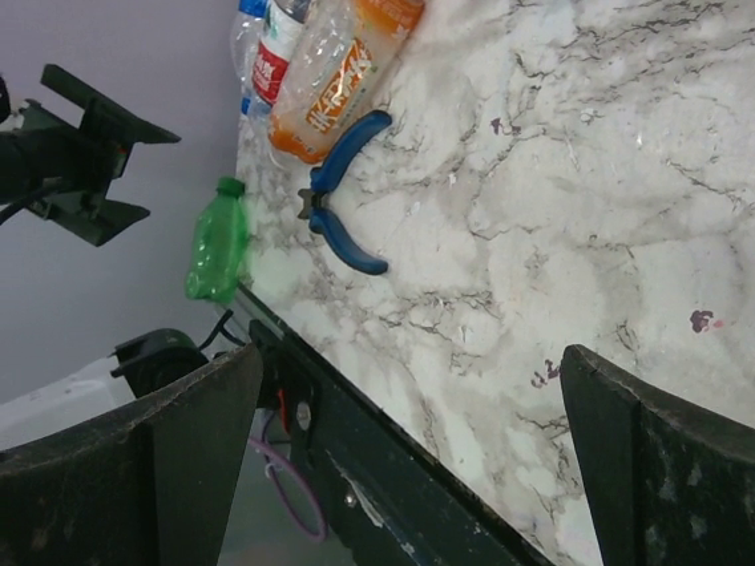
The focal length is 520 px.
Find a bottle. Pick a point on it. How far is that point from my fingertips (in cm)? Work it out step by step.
Where the fingertips would meet: pixel (408, 356), depth ~ 14.9 cm
Bottle: pixel (219, 243), depth ~ 66.0 cm
Ahead = object depth - fingertip depth = 66.0 - 14.9 = 51.1 cm
Right of the fingertips ~ -26.0 cm
Down from the fingertips ~ -7.6 cm
Straight-line distance = sqrt(ahead**2 + right**2 + down**2) = sqrt(51.1**2 + (-26.0)**2 + (-7.6)**2) = 57.8 cm
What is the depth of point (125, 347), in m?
0.48
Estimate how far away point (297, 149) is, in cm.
43.3
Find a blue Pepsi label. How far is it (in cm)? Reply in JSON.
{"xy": [255, 8], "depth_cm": 47.5}
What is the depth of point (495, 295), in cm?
29.0
